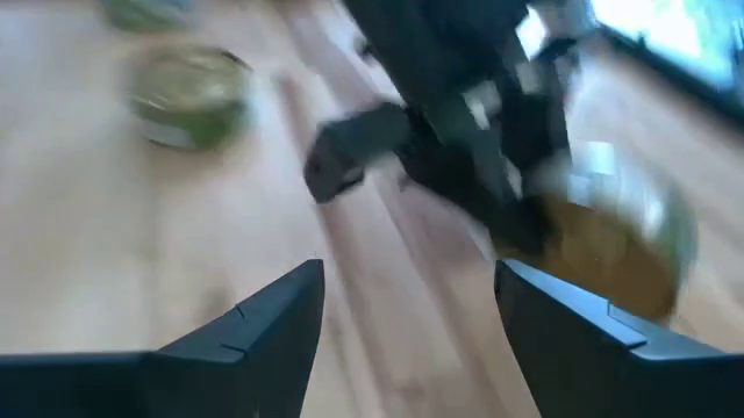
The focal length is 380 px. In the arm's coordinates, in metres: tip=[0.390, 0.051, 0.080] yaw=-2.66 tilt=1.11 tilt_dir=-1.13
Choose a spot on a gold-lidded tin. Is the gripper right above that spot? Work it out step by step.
Gold-lidded tin: at (190, 77)
Where the gripper would land: (386, 381)
Error right in the image ≈ -0.141 m
Error up in the image ≈ 0.189 m
Image right, in the arm's axes = (cos(yaw), sin(yaw)) = (cos(-2.66), sin(-2.66)) = (-0.886, -0.463)
Image up, in the arm's axes = (-sin(yaw), cos(yaw)) = (0.463, -0.886)
Move = error right × image right + error up × image up = -0.141 × (-0.886, -0.463) + 0.189 × (0.463, -0.886) = (0.212, -0.102) m
Target = tip + move = (0.390, 0.051) + (0.212, -0.102) = (0.602, -0.051) m
Distance to move = √(0.212² + (-0.102)²) = 0.235 m
Lined up (within 0.02 m)? 0.235 ≥ 0.02, so no
